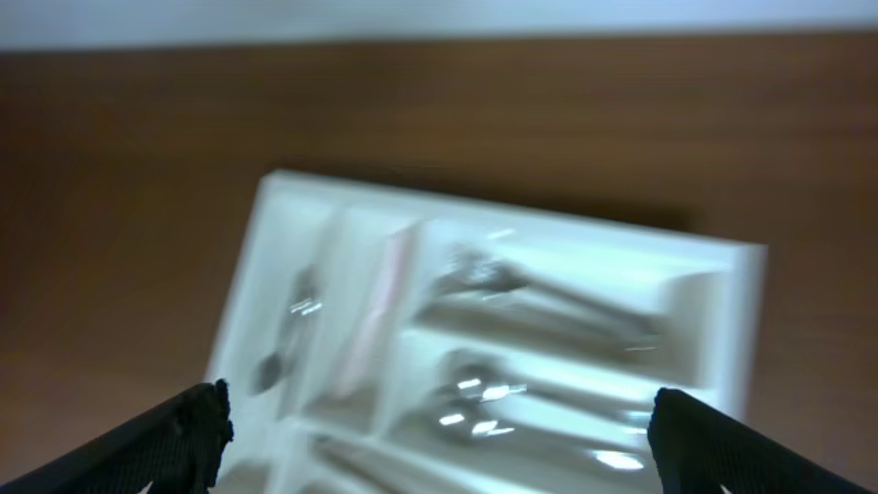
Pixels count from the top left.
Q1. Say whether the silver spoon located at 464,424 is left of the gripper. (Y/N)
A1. N

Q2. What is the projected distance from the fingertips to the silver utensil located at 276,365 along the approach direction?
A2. 0.294 meters

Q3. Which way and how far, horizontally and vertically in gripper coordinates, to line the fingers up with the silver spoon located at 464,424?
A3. Right: 0.025 meters, then down: 0.242 meters

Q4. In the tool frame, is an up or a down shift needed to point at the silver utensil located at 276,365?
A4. Down

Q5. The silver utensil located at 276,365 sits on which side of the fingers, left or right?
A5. Left

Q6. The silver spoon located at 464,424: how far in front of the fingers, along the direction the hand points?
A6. 0.225 meters

